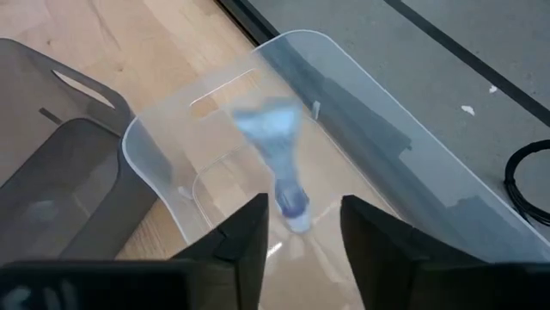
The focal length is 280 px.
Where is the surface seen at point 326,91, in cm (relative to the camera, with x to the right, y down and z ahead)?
(3.7, -4.7, 19.9)

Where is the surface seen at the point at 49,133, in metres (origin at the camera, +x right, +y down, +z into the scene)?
(-0.197, -0.021, 0.241)

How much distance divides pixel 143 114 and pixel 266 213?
0.097m

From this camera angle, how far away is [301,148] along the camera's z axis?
0.737 ft

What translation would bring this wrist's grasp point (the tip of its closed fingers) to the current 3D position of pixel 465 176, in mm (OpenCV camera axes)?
(78, -10, 20)

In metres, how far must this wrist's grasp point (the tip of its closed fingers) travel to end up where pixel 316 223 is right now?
0.098

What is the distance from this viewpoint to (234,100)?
0.808ft

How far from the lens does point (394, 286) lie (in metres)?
0.064

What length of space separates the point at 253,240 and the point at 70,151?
0.775 ft

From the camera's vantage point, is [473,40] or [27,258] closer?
[27,258]

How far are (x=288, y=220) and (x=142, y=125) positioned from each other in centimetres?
11.6

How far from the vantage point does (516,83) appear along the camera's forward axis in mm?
965

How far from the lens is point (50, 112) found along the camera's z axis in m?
0.233

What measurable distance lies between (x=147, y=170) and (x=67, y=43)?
231 millimetres

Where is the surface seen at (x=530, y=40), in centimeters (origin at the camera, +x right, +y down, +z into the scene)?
(95.4, -43.8, 103.5)

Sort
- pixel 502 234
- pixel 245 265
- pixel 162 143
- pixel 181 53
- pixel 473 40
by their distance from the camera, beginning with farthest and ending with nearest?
1. pixel 473 40
2. pixel 181 53
3. pixel 162 143
4. pixel 502 234
5. pixel 245 265

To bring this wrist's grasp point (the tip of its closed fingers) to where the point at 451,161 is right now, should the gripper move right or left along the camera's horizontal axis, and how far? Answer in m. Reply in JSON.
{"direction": "right", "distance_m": 0.074}

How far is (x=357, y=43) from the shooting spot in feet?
3.509

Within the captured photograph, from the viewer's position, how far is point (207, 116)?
24.2cm

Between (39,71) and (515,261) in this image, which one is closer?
(515,261)

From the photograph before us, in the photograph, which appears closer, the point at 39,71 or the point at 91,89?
the point at 91,89

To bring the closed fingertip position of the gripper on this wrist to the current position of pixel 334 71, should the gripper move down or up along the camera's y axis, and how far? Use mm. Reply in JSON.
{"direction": "up", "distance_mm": 73}

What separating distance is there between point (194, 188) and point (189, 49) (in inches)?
5.69

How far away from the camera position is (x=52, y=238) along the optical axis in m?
0.207

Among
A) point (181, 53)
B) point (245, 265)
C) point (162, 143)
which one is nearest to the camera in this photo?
point (245, 265)

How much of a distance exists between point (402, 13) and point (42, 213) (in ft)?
4.299

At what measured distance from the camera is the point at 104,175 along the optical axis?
0.226 meters
